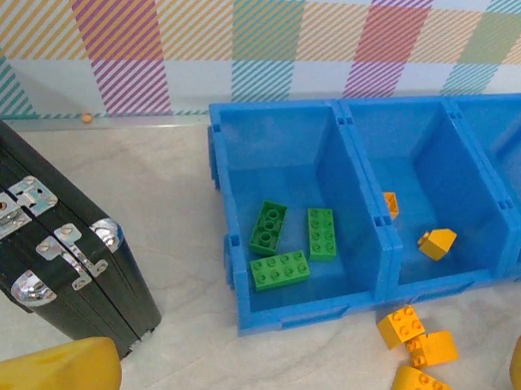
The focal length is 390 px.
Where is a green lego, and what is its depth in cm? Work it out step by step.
Position in the image: (321, 235)
Opposite edges: (321, 208), (323, 260)
Size in pixels = √((323 − 321)² + (260 − 208)²) = 52 px
Physical size ≈ 6.7 cm
Depth = focal length × physical size ÷ size in pixels = 390 × 6.7 ÷ 52 = 50.2 cm
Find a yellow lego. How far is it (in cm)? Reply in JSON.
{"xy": [414, 387], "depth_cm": 40.7}
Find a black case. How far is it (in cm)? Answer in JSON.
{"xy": [67, 265], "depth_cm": 21.7}
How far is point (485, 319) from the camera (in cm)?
48.2
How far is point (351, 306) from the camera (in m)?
0.401
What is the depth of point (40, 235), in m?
0.219
